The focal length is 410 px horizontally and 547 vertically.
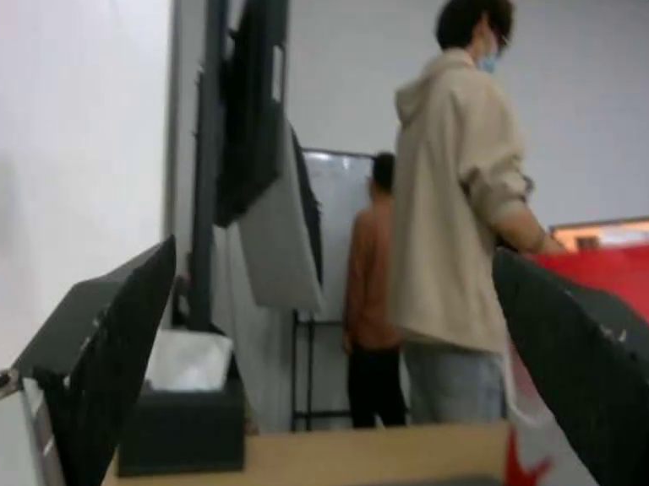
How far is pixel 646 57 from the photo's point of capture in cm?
418.5

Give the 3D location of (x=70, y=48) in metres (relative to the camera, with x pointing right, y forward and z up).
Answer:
(-0.474, 0.744, 0.273)

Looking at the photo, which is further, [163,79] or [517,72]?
[517,72]

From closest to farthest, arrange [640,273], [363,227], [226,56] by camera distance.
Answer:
[640,273], [226,56], [363,227]

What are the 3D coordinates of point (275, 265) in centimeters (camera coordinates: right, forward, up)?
(-24.8, 202.2, -8.2)

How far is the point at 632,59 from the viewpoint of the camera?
13.606 ft

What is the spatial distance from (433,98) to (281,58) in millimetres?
634

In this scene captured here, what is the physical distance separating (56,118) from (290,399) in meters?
2.506

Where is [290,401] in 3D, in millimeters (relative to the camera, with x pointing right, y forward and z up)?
(-258, 2998, -876)

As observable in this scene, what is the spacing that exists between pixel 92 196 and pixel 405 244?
948 millimetres

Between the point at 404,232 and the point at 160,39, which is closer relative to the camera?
the point at 160,39

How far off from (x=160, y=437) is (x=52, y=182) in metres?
0.409

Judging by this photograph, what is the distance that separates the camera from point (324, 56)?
3289 millimetres

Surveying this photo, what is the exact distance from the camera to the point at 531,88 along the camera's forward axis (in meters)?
3.848

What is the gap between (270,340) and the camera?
2.964 m

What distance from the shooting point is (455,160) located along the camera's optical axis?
127.0 cm

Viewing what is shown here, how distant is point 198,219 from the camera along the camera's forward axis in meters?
0.948

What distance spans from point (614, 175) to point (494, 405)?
3618 millimetres

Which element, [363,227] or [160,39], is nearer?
[160,39]

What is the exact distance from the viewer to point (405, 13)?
350.5cm

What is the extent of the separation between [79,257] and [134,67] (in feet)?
0.964

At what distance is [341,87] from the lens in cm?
330.9

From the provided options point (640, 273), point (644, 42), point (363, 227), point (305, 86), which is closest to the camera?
point (640, 273)
